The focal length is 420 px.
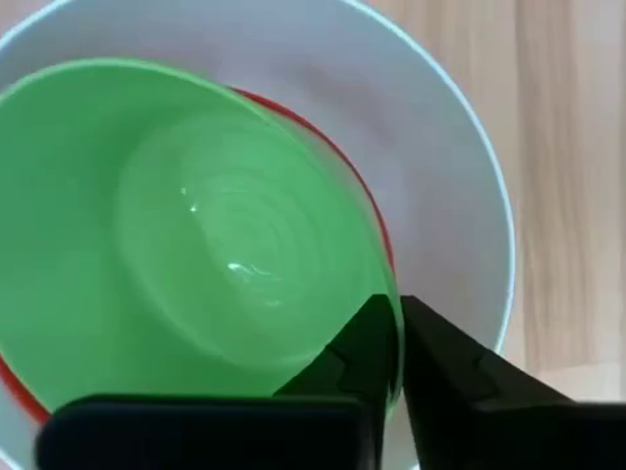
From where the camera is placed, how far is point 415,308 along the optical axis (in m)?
0.094

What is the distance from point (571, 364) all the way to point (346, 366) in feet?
0.562

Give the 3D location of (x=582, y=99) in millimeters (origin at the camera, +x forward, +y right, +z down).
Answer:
(172, 116, -58)

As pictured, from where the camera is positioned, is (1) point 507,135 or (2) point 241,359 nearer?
(2) point 241,359

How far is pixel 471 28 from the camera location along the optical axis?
16.8 cm

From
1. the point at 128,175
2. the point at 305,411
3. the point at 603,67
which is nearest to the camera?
the point at 305,411

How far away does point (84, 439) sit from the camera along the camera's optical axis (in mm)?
38

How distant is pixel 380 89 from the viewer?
162 mm

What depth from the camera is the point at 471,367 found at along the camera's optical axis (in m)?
0.065

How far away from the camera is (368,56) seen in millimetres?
159

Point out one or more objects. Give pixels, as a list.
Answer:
- white bowl [479, 222]

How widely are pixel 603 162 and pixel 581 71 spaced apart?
4.1 cm

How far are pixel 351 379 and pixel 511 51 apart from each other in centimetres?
16.4

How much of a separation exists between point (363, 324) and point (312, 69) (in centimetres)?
11.4

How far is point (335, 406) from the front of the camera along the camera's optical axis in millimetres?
35

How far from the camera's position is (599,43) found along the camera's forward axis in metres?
0.169

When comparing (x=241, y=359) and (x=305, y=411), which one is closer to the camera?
(x=305, y=411)

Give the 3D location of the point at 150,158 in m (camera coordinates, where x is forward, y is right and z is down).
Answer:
(0.148, -0.054, -0.026)
